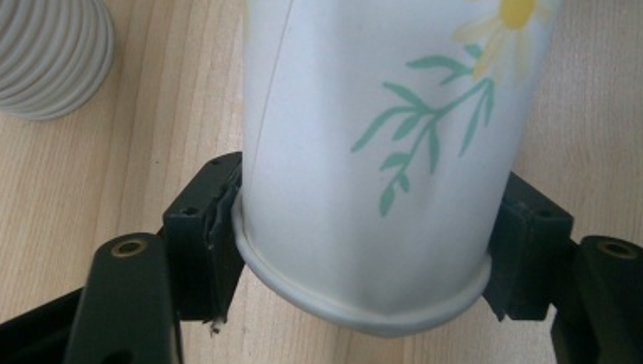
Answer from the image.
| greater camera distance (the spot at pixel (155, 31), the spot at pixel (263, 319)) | the spot at pixel (155, 31) |
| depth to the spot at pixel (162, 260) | 6.7cm |
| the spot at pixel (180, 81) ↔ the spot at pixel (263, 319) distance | 11.4cm |
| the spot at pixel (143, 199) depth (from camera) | 16.7cm |
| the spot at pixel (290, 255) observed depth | 7.0cm |
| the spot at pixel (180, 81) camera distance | 17.2cm |
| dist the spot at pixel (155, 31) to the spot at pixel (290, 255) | 15.6cm |
